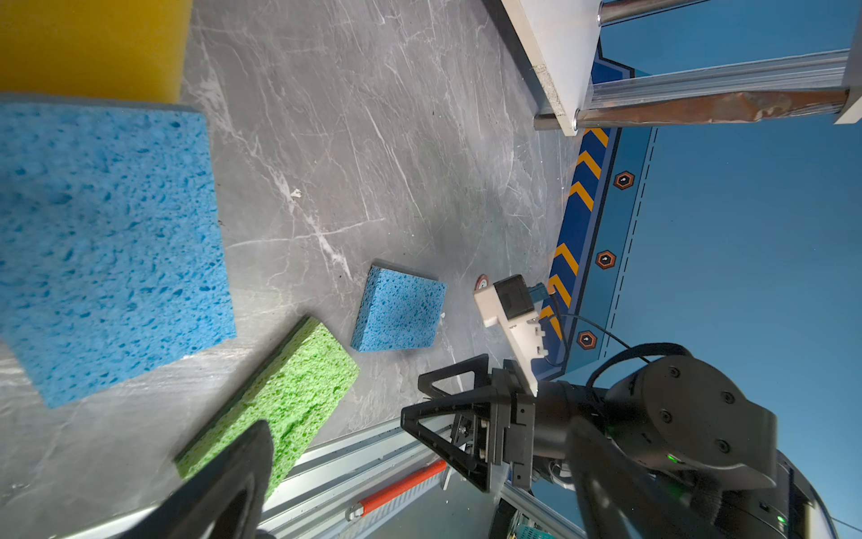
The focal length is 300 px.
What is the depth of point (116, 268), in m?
0.13
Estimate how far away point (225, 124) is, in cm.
17.7
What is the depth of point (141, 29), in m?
0.12
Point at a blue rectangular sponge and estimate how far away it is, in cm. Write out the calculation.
Pixel: (115, 296)
Edges: (117, 105), (117, 382)
Size in the image = 382 - 105 = 277 px
Real size ≈ 12.2 cm
Distance from the camera = focal length * real size / size in the image = 300 * 12.2 / 277 = 13.2 cm
